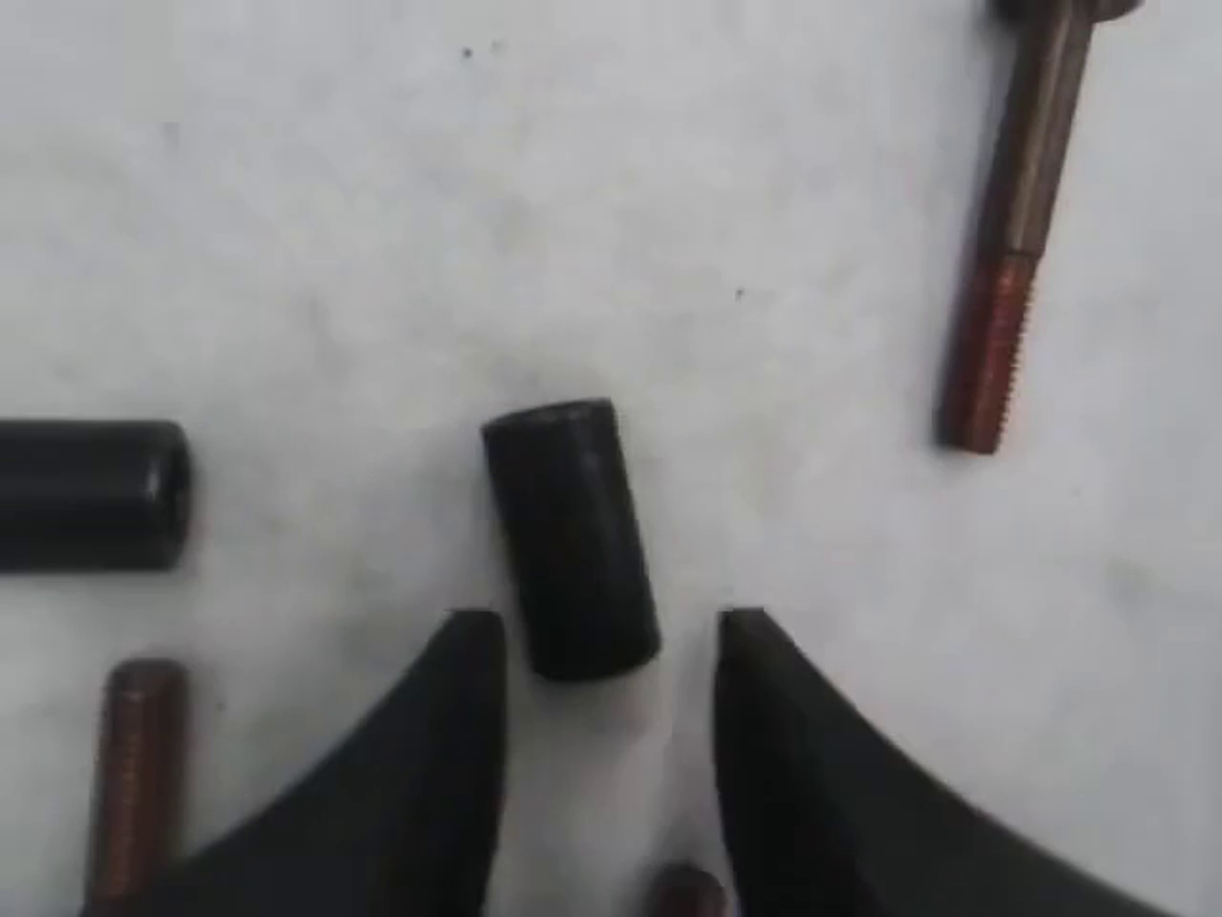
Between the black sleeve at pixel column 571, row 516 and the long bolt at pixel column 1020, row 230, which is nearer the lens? the black sleeve
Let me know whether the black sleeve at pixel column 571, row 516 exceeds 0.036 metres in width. no
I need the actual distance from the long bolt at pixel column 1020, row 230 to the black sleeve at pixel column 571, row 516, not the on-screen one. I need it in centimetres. 7.9 centimetres
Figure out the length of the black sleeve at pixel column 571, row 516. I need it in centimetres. 3.6 centimetres
